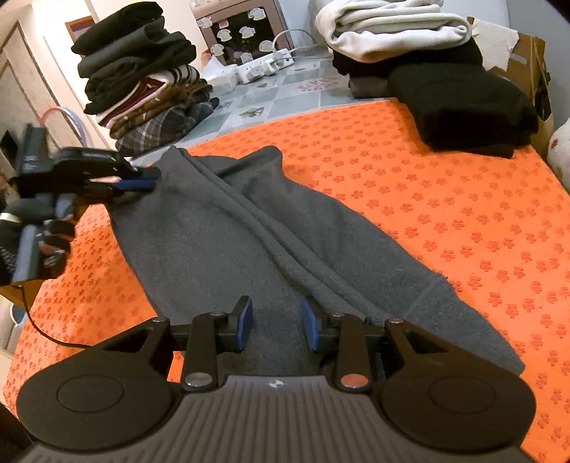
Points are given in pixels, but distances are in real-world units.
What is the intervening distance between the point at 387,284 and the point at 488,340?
0.071 m

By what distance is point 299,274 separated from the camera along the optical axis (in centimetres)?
14.5

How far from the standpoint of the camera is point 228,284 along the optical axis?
0.544 feet

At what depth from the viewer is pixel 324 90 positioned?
0.460 meters

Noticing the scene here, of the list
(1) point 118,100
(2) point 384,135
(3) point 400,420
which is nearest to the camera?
(3) point 400,420

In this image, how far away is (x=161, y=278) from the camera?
18.8cm

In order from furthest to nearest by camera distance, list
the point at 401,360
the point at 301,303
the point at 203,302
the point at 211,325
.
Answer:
1. the point at 203,302
2. the point at 301,303
3. the point at 211,325
4. the point at 401,360

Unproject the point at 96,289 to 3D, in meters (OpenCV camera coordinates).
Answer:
(-0.227, 0.063, 0.271)

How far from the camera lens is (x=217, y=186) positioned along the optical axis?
23.0cm

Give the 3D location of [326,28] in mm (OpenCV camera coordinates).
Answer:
(77, -336, 318)

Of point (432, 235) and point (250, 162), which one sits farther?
point (250, 162)

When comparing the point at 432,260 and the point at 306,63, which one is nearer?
the point at 432,260

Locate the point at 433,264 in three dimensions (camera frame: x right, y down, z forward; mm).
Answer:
(115, 18, 171)

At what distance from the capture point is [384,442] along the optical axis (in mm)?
36

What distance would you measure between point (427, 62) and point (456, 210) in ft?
0.922

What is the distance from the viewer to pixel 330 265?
169 millimetres

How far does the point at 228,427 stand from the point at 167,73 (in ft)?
1.869

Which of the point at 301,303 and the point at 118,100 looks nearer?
the point at 301,303

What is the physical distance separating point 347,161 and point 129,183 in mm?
261

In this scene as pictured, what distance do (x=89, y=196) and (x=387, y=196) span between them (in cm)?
34.4

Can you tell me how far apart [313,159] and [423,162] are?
128 millimetres

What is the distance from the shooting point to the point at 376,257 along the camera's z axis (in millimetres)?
163

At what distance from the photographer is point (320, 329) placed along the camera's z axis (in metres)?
0.091
